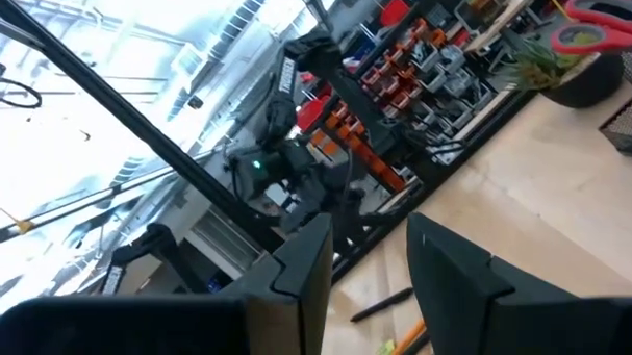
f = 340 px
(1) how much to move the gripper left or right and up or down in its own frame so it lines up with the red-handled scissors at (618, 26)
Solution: right: 268 mm and up: 72 mm
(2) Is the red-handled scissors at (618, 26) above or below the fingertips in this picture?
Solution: above
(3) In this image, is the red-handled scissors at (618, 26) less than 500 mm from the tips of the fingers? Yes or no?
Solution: yes
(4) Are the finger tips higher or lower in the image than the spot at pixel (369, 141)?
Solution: lower
